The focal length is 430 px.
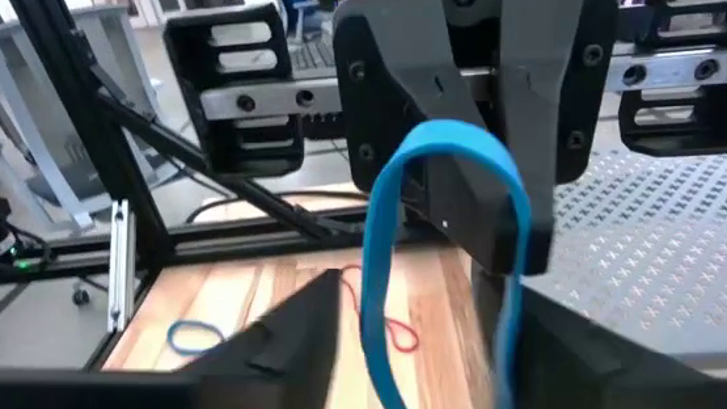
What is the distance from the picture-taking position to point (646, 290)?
0.419 meters

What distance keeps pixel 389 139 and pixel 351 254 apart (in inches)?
16.70

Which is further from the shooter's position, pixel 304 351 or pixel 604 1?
pixel 604 1

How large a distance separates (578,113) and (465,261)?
1.310ft

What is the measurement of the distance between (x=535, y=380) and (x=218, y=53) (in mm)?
132

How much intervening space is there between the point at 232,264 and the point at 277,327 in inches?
20.39

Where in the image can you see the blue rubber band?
[401, 211]

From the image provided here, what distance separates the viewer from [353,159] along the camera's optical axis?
0.131m

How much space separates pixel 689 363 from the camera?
19.3cm

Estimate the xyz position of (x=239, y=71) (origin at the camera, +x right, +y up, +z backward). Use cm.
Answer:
(-4.1, 4.4, -14.2)

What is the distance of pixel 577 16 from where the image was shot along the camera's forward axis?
0.104 meters

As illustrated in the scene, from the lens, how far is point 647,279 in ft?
1.415

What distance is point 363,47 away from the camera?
0.114 m

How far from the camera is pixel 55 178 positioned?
150.4cm

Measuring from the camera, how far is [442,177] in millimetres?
87

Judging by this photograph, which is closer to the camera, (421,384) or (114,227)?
(421,384)

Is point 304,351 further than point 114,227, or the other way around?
point 114,227

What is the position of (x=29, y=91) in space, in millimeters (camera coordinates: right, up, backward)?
(-1079, 366, -1384)
